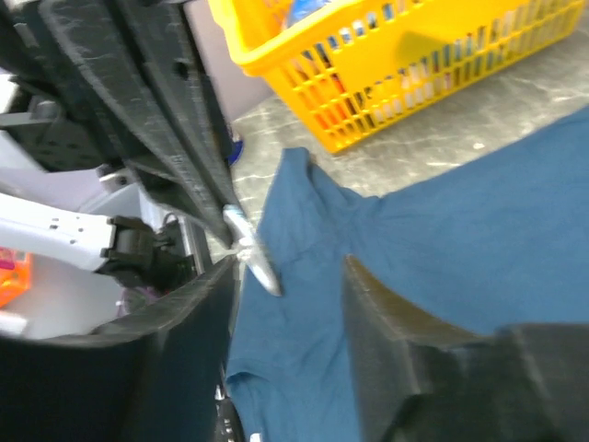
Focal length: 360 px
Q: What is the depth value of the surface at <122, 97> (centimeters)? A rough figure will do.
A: 16 centimeters
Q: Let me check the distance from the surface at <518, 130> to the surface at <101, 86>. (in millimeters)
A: 499 millimeters
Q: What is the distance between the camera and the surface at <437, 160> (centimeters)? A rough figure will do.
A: 51 centimeters
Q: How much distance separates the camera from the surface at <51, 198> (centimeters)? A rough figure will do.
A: 76 centimeters
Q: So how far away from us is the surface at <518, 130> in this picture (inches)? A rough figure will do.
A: 19 inches
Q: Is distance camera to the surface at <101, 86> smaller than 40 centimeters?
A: yes
